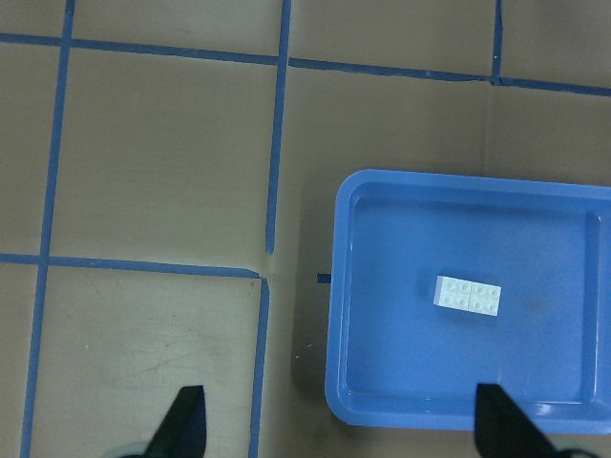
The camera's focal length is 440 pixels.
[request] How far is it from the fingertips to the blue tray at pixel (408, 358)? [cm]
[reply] 35.4
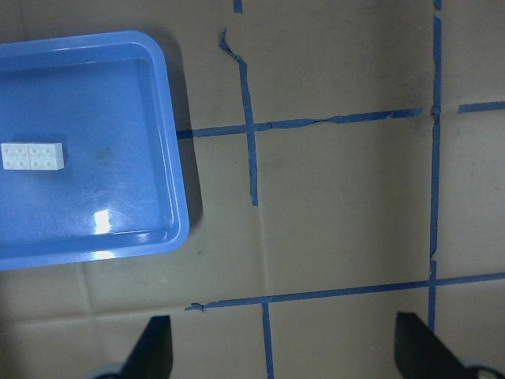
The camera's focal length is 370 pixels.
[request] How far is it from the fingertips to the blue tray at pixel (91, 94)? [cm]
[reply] 39.6
